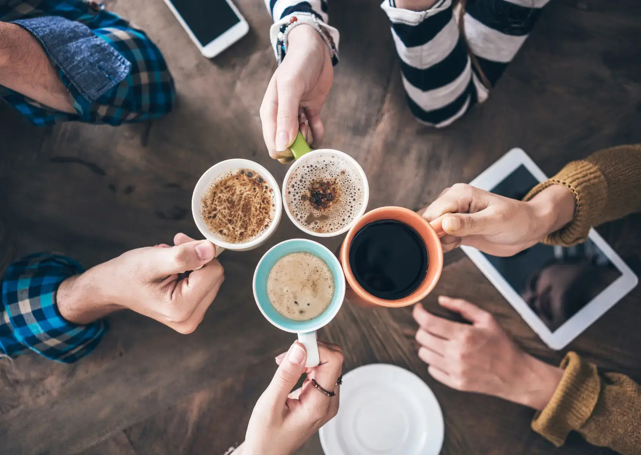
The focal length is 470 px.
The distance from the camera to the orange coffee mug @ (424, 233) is 42.1 cm.
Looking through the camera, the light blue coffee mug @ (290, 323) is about 43.5 cm away.
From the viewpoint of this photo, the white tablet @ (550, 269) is 56.6 cm away.
